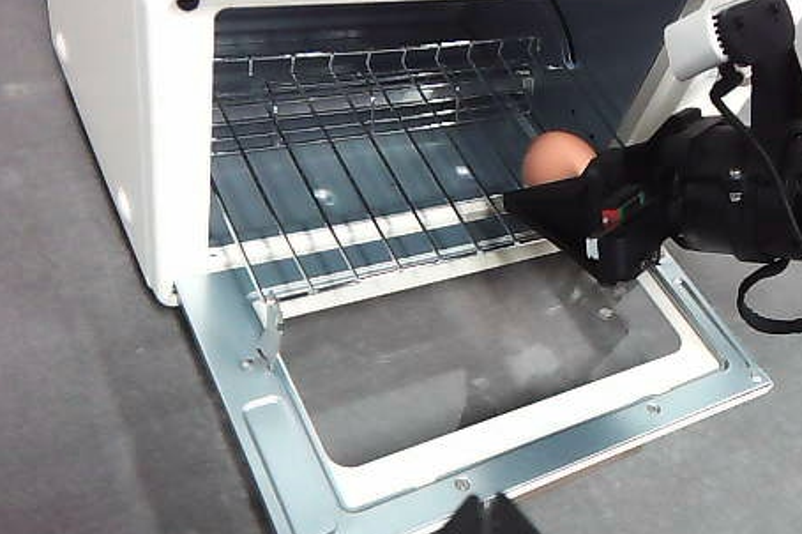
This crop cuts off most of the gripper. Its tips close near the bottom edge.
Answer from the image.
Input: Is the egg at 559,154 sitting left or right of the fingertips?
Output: Right
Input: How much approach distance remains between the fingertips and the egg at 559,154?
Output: 37.3 cm
